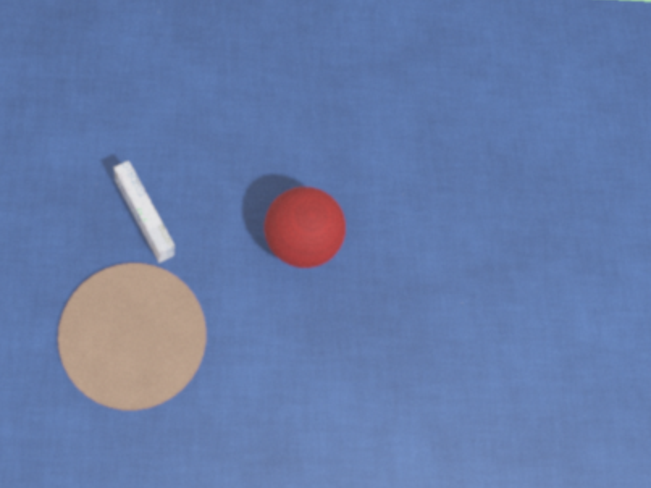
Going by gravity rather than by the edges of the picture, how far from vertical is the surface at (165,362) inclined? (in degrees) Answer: 90 deg
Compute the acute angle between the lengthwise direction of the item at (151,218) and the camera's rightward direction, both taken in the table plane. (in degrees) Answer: 59 deg
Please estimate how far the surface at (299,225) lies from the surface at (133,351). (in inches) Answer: 6 inches
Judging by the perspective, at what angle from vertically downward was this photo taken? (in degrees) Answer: 19 deg
